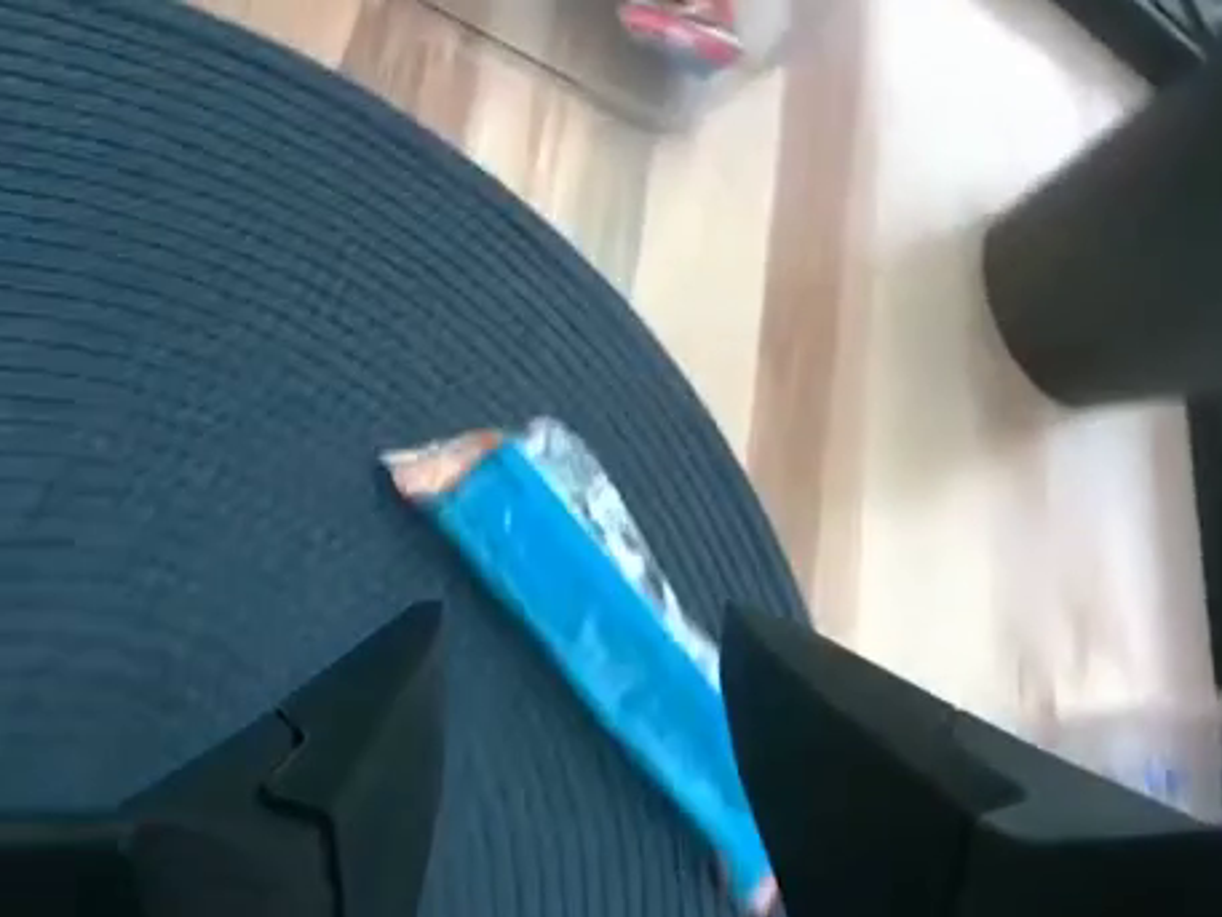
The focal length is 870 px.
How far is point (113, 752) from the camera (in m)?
0.146
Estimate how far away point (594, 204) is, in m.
0.230
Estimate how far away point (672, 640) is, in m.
0.185
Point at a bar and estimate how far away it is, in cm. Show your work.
Position in the image: (589, 629)
Opposite edges: (572, 688), (678, 602)
Size in pixels = √((678 - 572)² + (688 - 602)²) = 136 px
Actual size ≈ 3.0 cm
Depth = focal length × actual size / size in pixels = 870 × 3.0 / 136 = 19.2 cm
